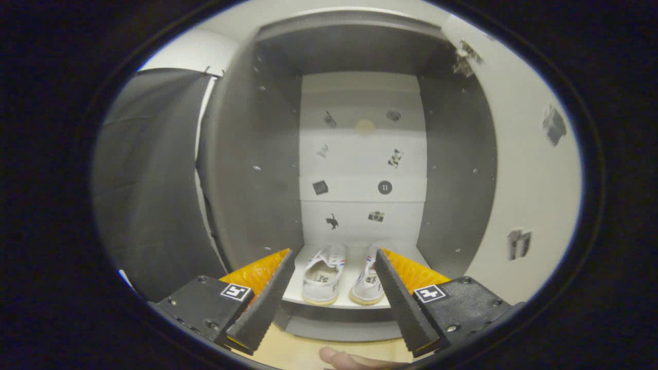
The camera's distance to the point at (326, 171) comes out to 49 cm.
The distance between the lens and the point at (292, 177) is 45 cm.
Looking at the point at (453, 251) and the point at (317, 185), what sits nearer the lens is the point at (453, 251).
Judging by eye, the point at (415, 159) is 46 cm from the camera.
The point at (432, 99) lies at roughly 35 cm from the camera.
